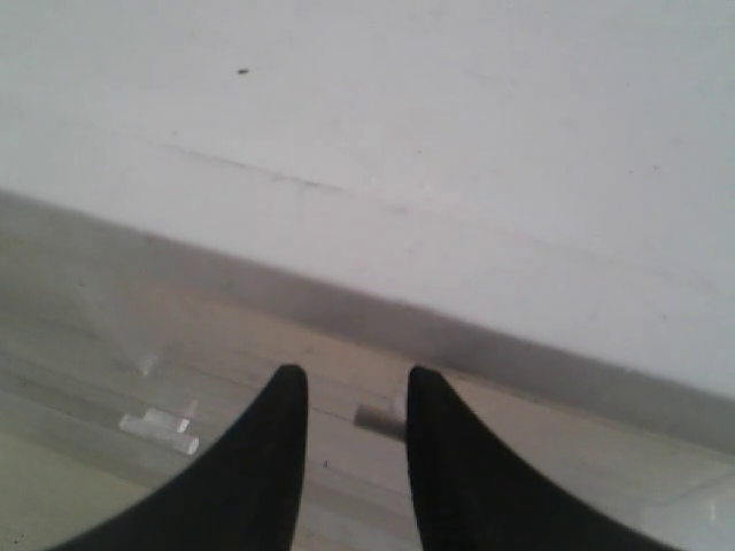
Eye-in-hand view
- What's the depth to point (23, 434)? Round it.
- ~0.32 m.
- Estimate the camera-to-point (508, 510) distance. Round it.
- ~0.07 m.
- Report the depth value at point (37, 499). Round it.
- ~0.30 m.
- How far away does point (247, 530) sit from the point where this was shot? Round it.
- ~0.06 m.
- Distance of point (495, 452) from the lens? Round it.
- ~0.08 m.
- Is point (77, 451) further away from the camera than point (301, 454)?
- Yes.
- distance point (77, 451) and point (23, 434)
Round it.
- ~0.03 m.
